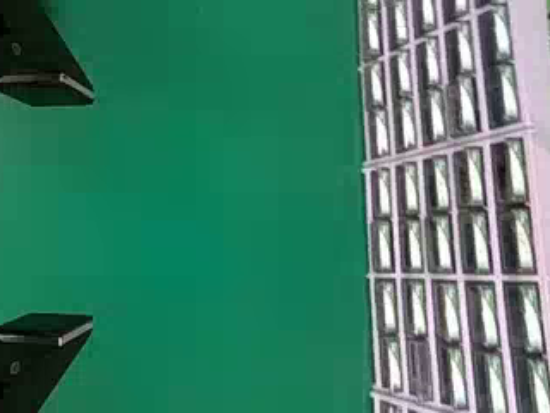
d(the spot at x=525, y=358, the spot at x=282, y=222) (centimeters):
30.3
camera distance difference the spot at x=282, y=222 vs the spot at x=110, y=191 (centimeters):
12.9
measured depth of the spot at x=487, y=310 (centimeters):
43.4
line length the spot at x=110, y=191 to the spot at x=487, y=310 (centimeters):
43.1
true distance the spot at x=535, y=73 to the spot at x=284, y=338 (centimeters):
45.7
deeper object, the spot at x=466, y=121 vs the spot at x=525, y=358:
spot at x=466, y=121
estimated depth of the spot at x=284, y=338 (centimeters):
46.0
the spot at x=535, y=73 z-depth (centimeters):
47.7
